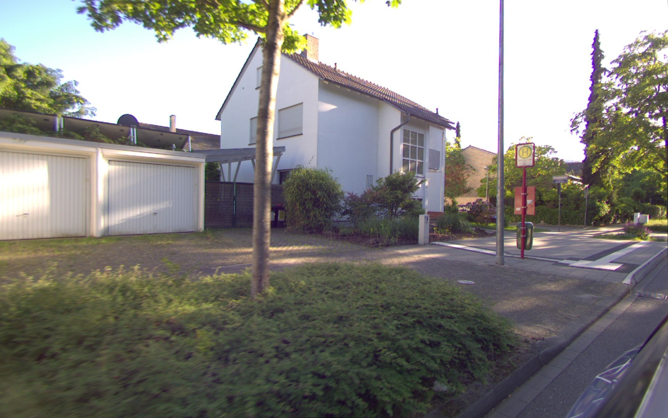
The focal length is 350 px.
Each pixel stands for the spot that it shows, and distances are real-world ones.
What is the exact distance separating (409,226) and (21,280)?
10049mm

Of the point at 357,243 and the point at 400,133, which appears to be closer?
the point at 357,243

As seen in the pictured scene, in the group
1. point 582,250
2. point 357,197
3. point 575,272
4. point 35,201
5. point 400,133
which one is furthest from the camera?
point 400,133

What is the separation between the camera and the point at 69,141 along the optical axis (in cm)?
901

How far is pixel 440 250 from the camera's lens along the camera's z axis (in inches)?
388

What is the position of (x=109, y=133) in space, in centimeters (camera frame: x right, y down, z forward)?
(-667, -208, 1045)

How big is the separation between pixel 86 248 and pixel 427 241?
9.45m

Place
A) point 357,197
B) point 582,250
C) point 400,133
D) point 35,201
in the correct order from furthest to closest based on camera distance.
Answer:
point 400,133 → point 357,197 → point 582,250 → point 35,201

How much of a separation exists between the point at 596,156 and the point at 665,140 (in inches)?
171

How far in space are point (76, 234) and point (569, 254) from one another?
13.7m

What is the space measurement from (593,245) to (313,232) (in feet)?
32.2

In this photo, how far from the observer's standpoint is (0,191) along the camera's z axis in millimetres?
8332

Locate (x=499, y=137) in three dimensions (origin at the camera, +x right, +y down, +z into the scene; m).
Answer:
(4.16, -1.59, 8.44)

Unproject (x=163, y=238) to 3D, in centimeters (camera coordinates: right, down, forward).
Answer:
(-464, 90, 967)

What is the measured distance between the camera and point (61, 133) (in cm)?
909

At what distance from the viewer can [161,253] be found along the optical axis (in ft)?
25.3

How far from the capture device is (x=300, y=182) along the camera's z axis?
12646mm

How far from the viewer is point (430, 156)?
61.8ft

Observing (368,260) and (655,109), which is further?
(655,109)

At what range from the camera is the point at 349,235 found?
453 inches

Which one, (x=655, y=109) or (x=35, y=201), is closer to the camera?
(x=35, y=201)

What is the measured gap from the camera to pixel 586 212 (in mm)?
26257

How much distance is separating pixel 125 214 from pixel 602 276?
12.0 metres
